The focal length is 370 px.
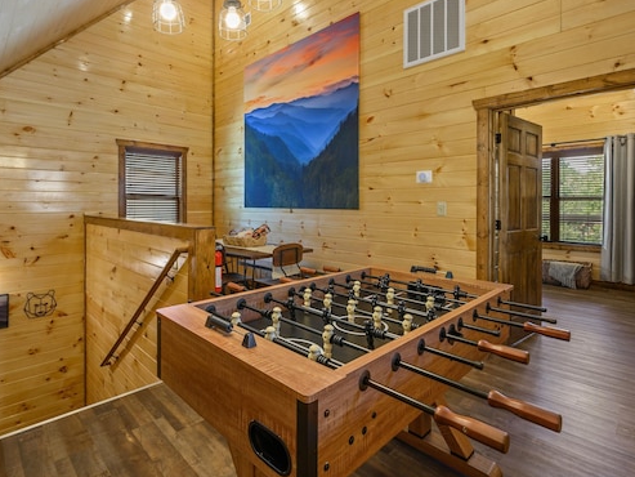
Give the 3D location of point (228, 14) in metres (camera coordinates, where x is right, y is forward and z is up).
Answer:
(-0.65, 2.57, 1.62)

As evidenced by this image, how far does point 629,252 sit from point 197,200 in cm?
629

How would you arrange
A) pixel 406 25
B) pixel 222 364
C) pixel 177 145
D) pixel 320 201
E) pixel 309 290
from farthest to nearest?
pixel 177 145
pixel 320 201
pixel 406 25
pixel 309 290
pixel 222 364

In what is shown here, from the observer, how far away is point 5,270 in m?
3.97

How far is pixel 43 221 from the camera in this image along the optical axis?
4.19 metres

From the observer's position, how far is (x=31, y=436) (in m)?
1.98

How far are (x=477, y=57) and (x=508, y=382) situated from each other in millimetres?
2490

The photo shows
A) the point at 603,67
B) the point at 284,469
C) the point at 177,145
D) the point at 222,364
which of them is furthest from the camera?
the point at 177,145

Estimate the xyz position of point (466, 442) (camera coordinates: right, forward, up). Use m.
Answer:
(0.71, 1.89, -0.98)

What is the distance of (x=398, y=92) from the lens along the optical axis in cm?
353

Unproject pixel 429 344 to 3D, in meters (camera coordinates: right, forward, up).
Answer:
(0.39, 1.36, -0.37)

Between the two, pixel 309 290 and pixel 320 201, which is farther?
pixel 320 201

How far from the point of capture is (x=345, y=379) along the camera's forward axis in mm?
940

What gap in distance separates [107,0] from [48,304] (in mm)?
3713

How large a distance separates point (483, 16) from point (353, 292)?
2516 millimetres

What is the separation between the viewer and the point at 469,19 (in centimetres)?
308

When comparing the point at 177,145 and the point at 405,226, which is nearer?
the point at 405,226

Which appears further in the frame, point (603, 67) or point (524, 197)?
point (524, 197)

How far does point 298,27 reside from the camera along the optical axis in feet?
14.5

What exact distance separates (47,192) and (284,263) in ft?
10.3

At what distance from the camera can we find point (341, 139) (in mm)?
4043

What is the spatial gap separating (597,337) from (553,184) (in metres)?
3.48

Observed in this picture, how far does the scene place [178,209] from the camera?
553 centimetres
